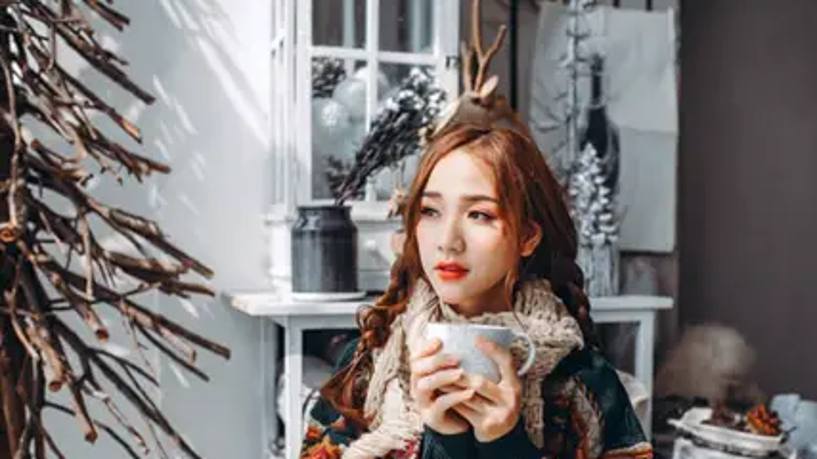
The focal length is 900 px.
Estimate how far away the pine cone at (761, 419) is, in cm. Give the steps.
Endpoints: (744, 420), (780, 420)
Real size: about 8.9 cm
Apparent size = 780 - 744 = 36 px
Depth = focal length * real size / apparent size = 900 * 8.9 / 36 = 222.5 cm
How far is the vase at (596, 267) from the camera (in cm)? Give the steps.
Endpoints: (597, 244), (597, 297)
Real size: about 13.6 cm
Apparent size = 297 - 244 = 53 px
Depth = focal length * real size / apparent size = 900 * 13.6 / 53 = 230.9 cm
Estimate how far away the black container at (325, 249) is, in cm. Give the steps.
Endpoints: (325, 204), (325, 294)
Real size: about 19.5 cm
Apparent size = 294 - 204 = 90 px
Depth = focal length * real size / apparent size = 900 * 19.5 / 90 = 195.0 cm
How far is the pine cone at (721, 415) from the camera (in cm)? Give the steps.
Endpoints: (708, 420), (735, 420)
Real size: about 6.9 cm
Apparent size = 735 - 708 = 27 px
Depth = focal length * real size / apparent size = 900 * 6.9 / 27 = 230.0 cm
